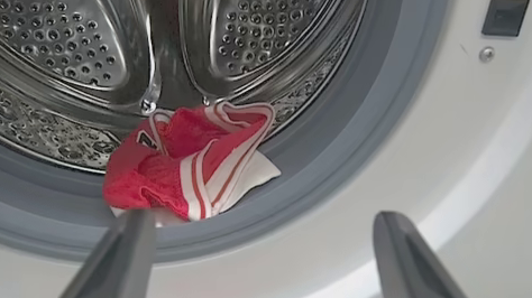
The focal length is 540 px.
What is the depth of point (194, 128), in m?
0.401
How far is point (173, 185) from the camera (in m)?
0.353
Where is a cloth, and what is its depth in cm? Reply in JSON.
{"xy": [185, 165], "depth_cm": 37.0}
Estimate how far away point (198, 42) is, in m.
0.621
